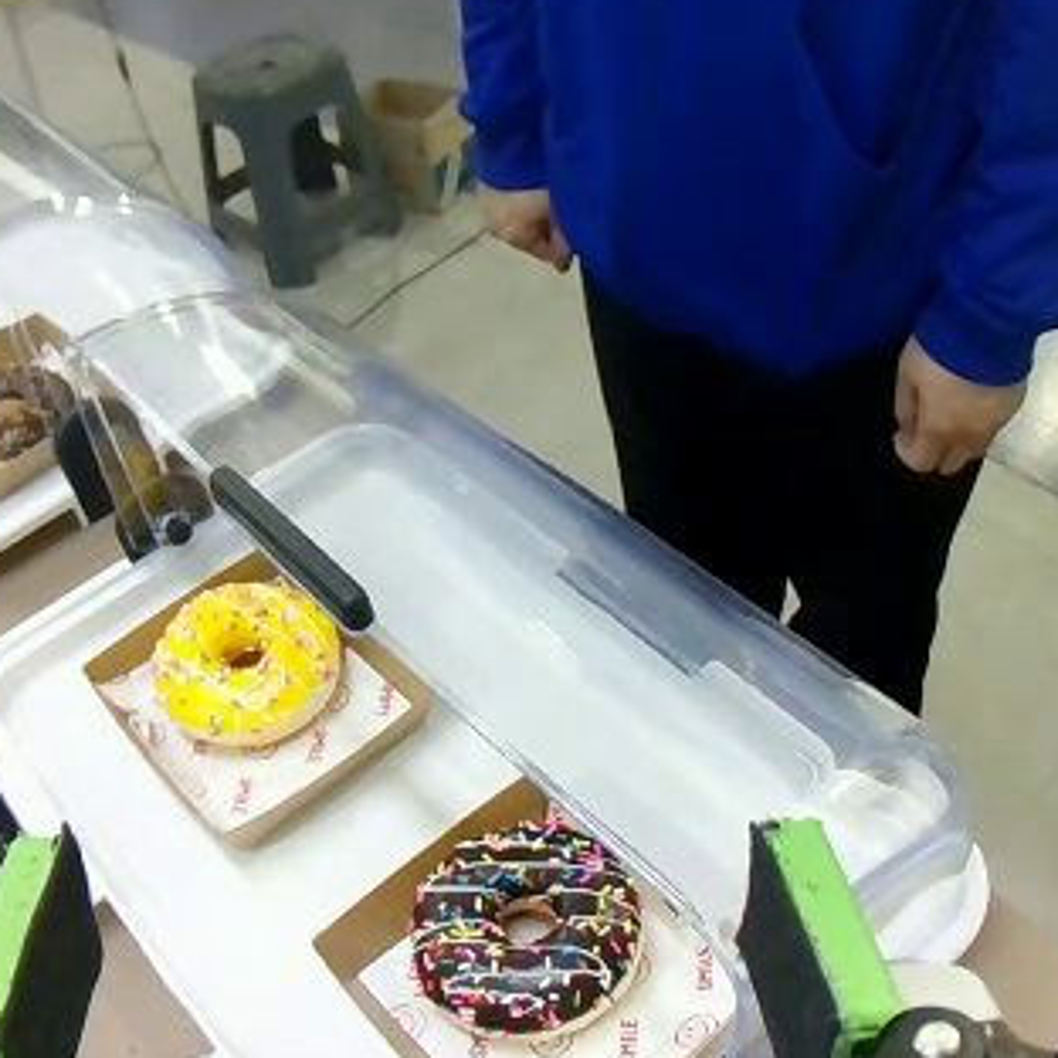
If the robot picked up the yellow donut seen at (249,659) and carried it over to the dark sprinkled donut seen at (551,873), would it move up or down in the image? down
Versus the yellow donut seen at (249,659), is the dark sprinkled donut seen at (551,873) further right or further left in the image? right
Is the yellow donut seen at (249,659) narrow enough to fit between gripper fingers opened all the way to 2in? no
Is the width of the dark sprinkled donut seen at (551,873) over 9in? no
